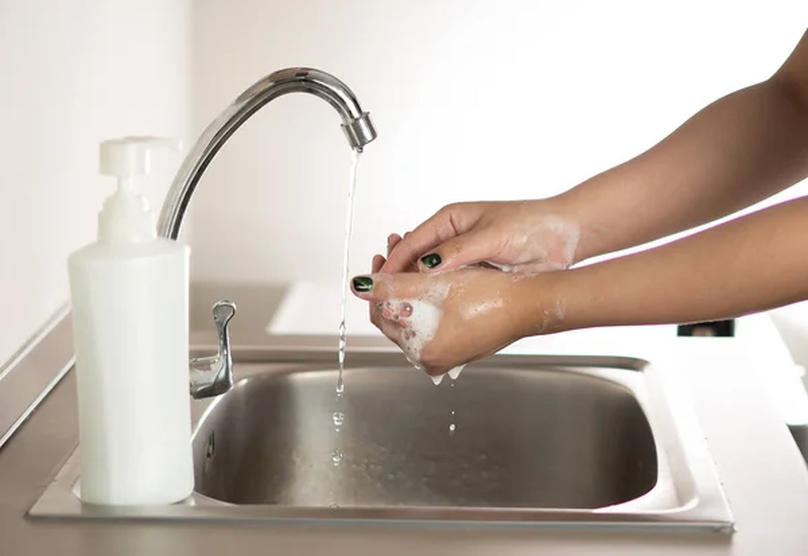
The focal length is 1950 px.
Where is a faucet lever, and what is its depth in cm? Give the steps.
Position in the image: (217, 364)
Edge pixels: (206, 396), (228, 302)
Size in pixels = sqrt((228 - 206)^2 + (396 - 302)^2) = 97 px
True size ≈ 6.7 cm
Depth = focal length * true size / size in pixels = 1950 * 6.7 / 97 = 134.7 cm
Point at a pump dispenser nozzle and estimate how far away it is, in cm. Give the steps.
Position in the image: (127, 199)
Edge pixels: (121, 241), (135, 136)
Size in pixels = sqrt((135 - 121)^2 + (241 - 136)^2) = 106 px
True size ≈ 6.4 cm
Depth = focal length * true size / size in pixels = 1950 * 6.4 / 106 = 117.7 cm
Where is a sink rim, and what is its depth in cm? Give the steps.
Position in the image: (648, 510)
Edge pixels: (55, 478), (707, 451)
Size in pixels = sqrt((707 - 55)^2 + (478 - 451)^2) = 653 px
True size ≈ 42.4 cm
Depth = focal length * true size / size in pixels = 1950 * 42.4 / 653 = 126.6 cm
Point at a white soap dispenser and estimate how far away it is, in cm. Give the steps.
Position in the image: (131, 345)
Edge pixels: (125, 137), (136, 504)
Size in pixels = sqrt((136 - 125)^2 + (504 - 137)^2) = 367 px
True size ≈ 22.2 cm
Depth = focal length * true size / size in pixels = 1950 * 22.2 / 367 = 118.0 cm
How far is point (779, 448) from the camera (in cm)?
134.6
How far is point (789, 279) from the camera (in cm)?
116.7
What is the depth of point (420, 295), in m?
1.274
